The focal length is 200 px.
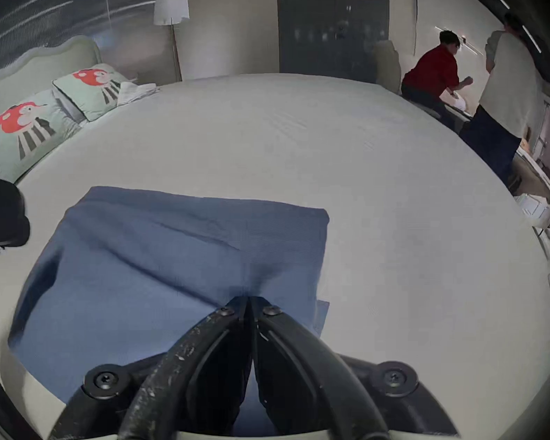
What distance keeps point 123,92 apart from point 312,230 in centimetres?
113.5

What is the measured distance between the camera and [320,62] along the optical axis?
1971 mm

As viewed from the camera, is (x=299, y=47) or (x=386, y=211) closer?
(x=386, y=211)

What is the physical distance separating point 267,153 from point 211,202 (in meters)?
0.112

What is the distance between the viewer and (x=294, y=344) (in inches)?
2.57

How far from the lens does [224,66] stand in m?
1.972

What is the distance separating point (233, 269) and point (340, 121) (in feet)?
1.171

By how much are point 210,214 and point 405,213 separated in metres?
0.192

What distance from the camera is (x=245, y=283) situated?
119mm

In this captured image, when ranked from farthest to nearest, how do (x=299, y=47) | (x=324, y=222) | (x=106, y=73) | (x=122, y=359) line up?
(x=299, y=47) > (x=106, y=73) > (x=324, y=222) > (x=122, y=359)

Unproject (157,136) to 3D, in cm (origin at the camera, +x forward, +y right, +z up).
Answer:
(30.3, -21.4, 15.7)

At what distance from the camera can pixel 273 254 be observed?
13.5 centimetres

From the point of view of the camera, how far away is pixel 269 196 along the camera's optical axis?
18.8 cm

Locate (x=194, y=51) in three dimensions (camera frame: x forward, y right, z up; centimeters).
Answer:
(176.2, -94.6, 216.5)

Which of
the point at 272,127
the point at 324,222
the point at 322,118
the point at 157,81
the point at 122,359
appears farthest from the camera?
the point at 157,81

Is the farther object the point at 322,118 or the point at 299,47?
the point at 299,47

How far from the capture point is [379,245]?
15.4 cm

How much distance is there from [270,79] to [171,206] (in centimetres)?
84.8

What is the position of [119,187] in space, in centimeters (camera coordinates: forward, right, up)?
(19.5, -19.4, 4.1)

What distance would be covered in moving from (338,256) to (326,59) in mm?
2795

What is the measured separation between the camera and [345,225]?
0.167m

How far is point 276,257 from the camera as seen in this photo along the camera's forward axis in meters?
0.133

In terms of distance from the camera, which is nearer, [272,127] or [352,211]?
[352,211]
